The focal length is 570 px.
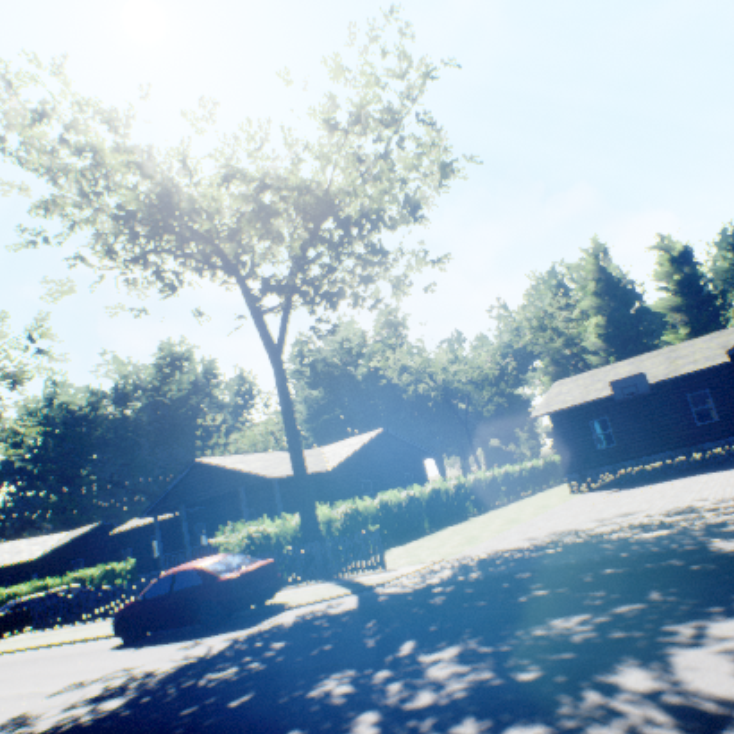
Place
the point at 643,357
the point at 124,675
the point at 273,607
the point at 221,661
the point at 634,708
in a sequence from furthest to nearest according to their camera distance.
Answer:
the point at 643,357
the point at 273,607
the point at 124,675
the point at 221,661
the point at 634,708

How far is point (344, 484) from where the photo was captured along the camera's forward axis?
114ft

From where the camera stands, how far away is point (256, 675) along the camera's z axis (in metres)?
8.69

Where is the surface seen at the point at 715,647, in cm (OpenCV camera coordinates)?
(325, 262, 496)

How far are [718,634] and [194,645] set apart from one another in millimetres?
11081

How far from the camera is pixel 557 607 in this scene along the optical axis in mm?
7819

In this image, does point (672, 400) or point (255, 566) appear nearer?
point (255, 566)

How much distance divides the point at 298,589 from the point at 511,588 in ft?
30.3

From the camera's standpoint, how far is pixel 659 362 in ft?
95.4

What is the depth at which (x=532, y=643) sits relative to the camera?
6.58m

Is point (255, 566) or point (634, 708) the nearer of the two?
point (634, 708)

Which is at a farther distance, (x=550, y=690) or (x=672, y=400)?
(x=672, y=400)

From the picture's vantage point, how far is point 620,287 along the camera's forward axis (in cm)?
5925

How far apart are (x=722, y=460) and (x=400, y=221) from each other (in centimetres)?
1897

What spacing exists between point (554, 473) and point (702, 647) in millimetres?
46067

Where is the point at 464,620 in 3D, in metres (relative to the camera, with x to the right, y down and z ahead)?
(1.52, 3.86, 8.57)

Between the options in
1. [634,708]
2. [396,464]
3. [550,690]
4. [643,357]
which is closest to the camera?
[634,708]

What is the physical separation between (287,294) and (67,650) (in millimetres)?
13018

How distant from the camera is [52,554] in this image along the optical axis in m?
58.3

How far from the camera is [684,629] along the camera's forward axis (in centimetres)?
562

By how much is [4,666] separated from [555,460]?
42.4 metres

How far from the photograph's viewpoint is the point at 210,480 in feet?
110

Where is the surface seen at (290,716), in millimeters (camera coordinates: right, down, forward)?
(-793, 3858, 6436)
